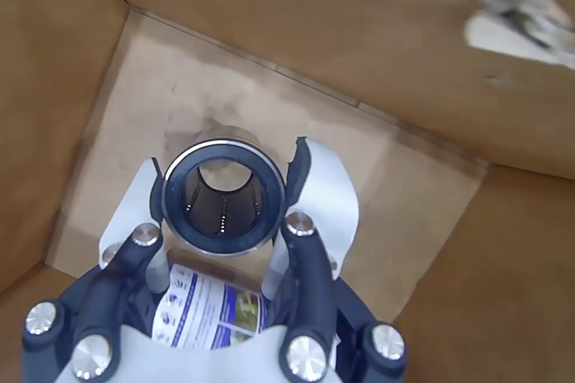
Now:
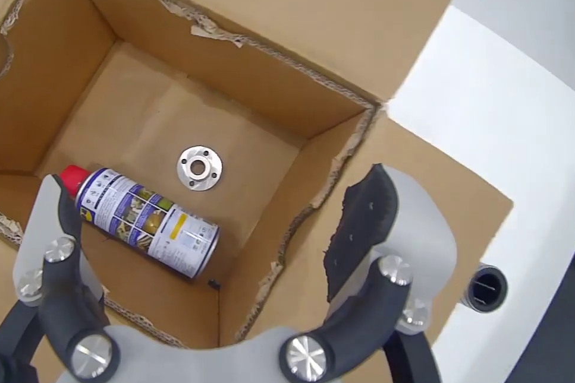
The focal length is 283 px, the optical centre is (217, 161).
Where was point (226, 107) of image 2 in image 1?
[354, 121]
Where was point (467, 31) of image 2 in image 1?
out of view
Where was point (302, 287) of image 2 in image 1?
out of view
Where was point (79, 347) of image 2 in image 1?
on the gripper
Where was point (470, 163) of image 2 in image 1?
out of view
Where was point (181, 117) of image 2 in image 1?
[273, 149]
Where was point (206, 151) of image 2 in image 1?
hidden
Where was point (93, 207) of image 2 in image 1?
hidden
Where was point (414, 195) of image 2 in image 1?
moved
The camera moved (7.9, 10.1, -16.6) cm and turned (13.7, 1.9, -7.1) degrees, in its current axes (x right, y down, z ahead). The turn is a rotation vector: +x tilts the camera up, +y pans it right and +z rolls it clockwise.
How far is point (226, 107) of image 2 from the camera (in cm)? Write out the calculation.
Same point in image 1: (354, 121)
Lens distortion: small
Corrected for the turn = (354, 121) rotated by (-13.7, -1.9, 7.1) degrees = (342, 205)
Shift in x = 342 - 226 = 116 px
Pixels from centre = 342 - 217 = 125 px
Depth = (focal length * move right - pixels from centre * move ahead) / shift = (283 * 7.9 - 125 * (-16.6)) / 116 = (2235.7 - (-2075)) / 116 = 4310.7 / 116 = 37.2 cm
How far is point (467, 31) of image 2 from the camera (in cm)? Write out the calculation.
Same point in image 1: out of view, so can't triangulate
Depth ≈ 37.7 cm
